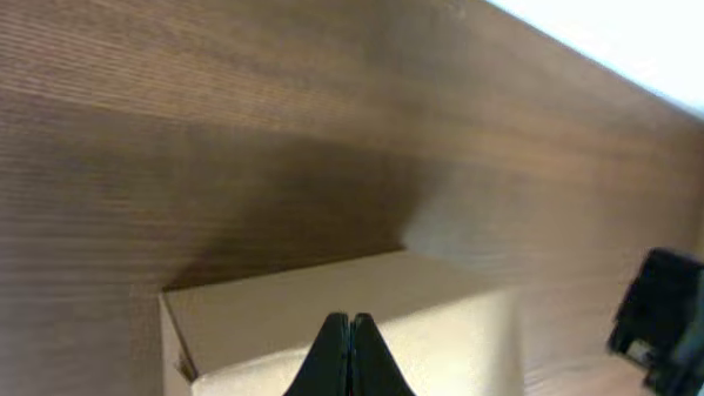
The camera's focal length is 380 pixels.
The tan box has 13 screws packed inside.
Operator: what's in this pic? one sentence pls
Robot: A blurry close-up of a tan cardboard-like box on a brown wood-grain surface, with dark gripper tips at the bottom edge.
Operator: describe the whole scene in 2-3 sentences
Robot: A tan box, probably cardboard, sits on a brown wood-grain surface and casts a shadow behind it. Dark pointed gripper tips poke in at the bottom edge, in front of the box. There's a blurry black object at the right edge and a bright white area in the top right corner.
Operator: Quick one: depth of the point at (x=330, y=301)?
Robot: 8.4 inches.
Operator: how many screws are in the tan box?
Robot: 13 screws
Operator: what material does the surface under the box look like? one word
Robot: Wood
